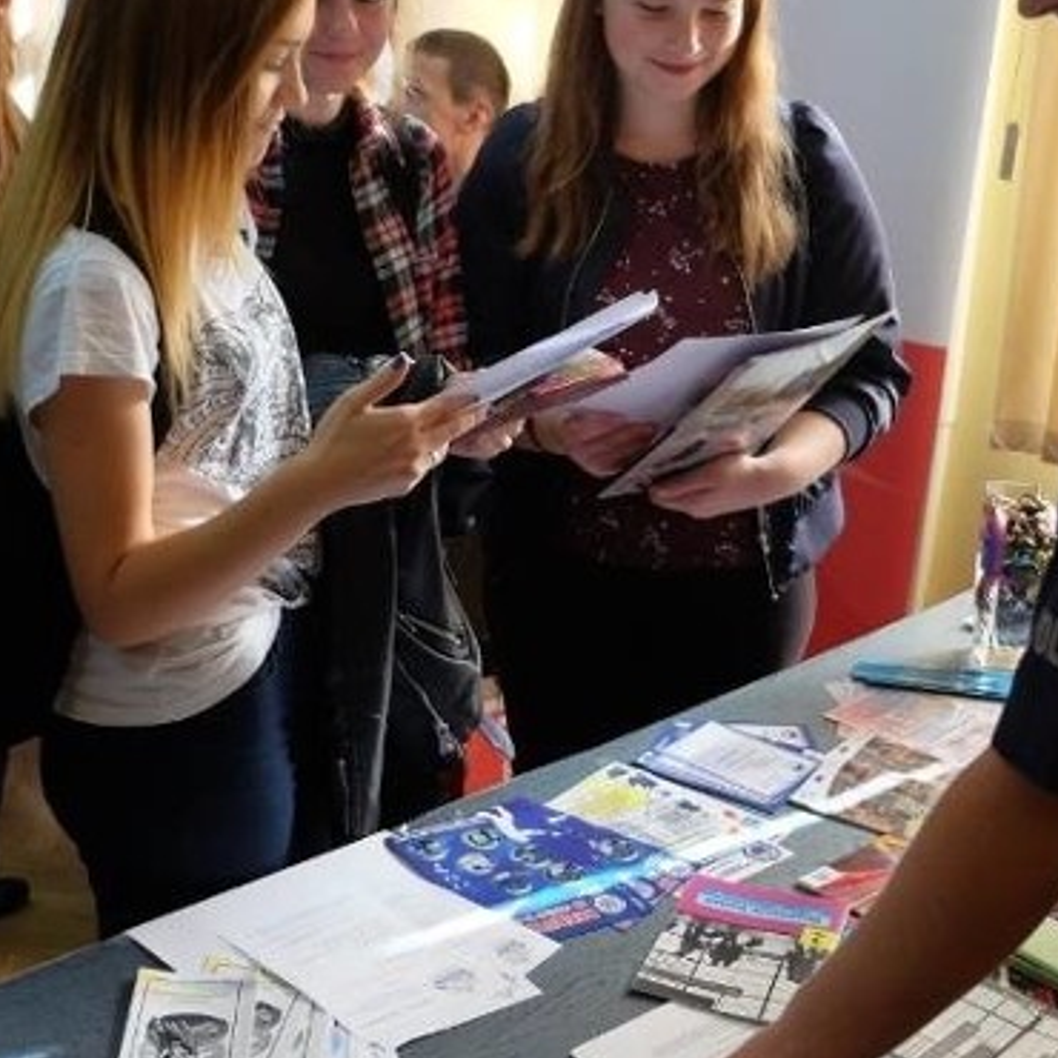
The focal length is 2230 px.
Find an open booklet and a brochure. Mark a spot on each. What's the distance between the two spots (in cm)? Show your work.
Open booklet: pixel (730, 396), depth ≈ 194.9 cm
Brochure: pixel (696, 370), depth ≈ 194.6 cm
Difference in the image plane ≈ 3.8 cm
Depth difference = 194.9 - 194.6 = 0.3 cm
Distance = sqrt(difference in the image plane^2 + depth difference^2) = sqrt(3.8^2 + 0.3^2) = 3.8 cm
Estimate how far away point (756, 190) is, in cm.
220.0
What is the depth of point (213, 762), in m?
1.83
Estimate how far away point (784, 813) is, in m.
1.82
